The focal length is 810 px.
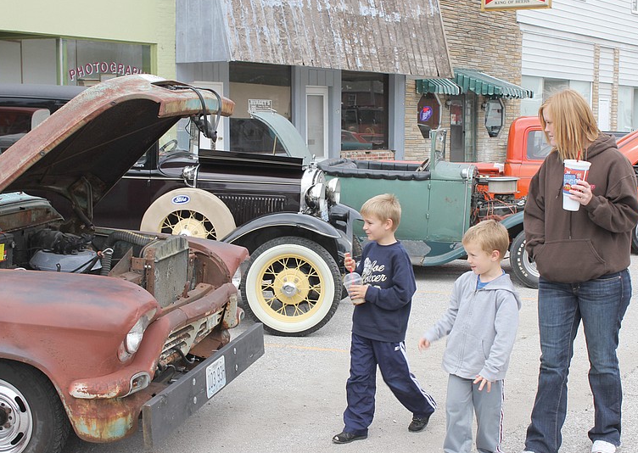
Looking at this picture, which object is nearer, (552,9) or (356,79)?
(356,79)

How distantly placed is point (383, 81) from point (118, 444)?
13968 mm

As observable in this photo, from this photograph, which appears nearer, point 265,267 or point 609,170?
point 609,170

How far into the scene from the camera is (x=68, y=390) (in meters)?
3.54

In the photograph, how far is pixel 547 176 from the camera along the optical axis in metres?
4.02

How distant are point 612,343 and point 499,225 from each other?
81cm

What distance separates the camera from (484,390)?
3.79 meters

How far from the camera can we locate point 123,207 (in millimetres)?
7324

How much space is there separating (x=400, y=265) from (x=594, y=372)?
1.11 metres

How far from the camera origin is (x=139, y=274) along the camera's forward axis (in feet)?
14.1

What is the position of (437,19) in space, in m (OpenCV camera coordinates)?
(2.40, -4.21, 16.54)

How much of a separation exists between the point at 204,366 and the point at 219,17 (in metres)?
9.65

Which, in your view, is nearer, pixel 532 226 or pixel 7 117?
pixel 532 226

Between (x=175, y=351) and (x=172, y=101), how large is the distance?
126 centimetres

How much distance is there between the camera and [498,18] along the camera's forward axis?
65.6 feet

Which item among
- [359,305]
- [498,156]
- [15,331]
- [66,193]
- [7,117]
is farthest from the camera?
[498,156]

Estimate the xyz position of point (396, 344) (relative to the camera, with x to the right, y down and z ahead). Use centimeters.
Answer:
(41, 63, 432)

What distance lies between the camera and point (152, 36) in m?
13.1

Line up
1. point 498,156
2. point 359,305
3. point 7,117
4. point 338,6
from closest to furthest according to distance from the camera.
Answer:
point 359,305, point 7,117, point 338,6, point 498,156

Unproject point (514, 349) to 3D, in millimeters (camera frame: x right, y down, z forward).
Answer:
(1547, 970, 6425)

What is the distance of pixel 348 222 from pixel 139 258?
347cm

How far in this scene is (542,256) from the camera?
3969 millimetres

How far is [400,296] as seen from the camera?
4256mm
